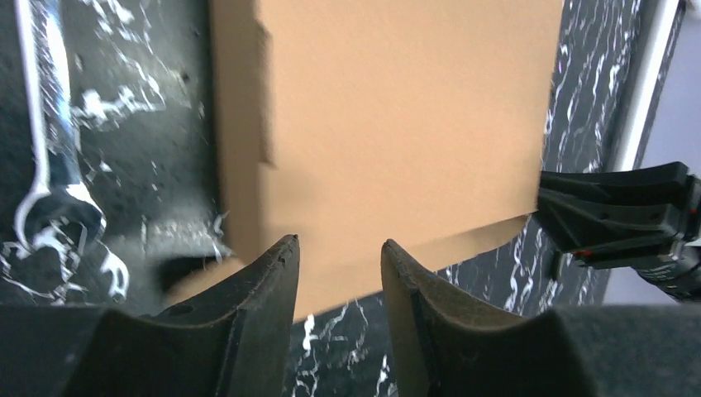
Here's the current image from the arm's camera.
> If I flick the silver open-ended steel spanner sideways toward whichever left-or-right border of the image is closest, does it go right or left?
Left
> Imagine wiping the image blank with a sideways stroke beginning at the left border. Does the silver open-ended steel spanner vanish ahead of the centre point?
Yes
